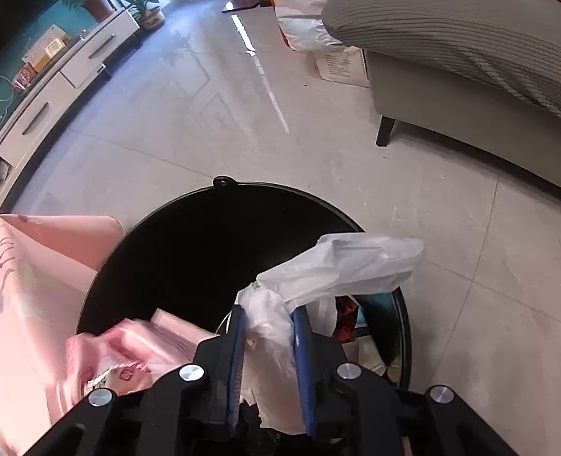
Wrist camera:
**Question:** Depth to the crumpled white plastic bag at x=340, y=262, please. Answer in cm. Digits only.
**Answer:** 11.2

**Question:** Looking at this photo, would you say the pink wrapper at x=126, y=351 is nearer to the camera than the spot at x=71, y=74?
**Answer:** Yep.

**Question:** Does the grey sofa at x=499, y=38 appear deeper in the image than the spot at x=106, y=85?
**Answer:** Nope.

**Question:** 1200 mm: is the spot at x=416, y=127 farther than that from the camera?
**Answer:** Nope.

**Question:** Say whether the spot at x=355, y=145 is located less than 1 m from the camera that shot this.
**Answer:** Yep.

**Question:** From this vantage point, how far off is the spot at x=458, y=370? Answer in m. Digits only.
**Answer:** 0.429

